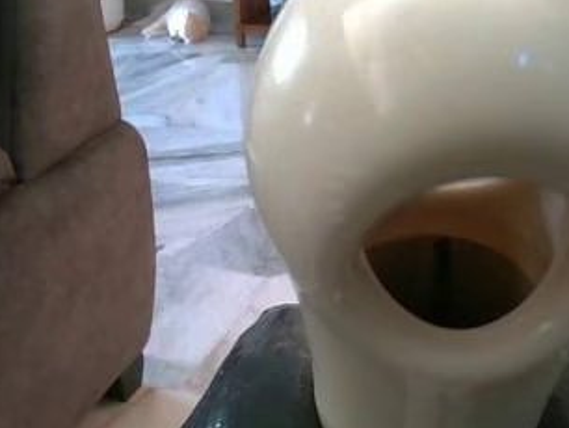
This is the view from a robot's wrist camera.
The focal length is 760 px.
The camera sees the spot at (15, 205) at a depth of 88.6 cm.
Comparing how far the spot at (8, 281) and the spot at (235, 365) are from the camera, the nearer is the spot at (235, 365).
Looking at the spot at (34, 34) and the spot at (488, 99), the one further back is the spot at (34, 34).
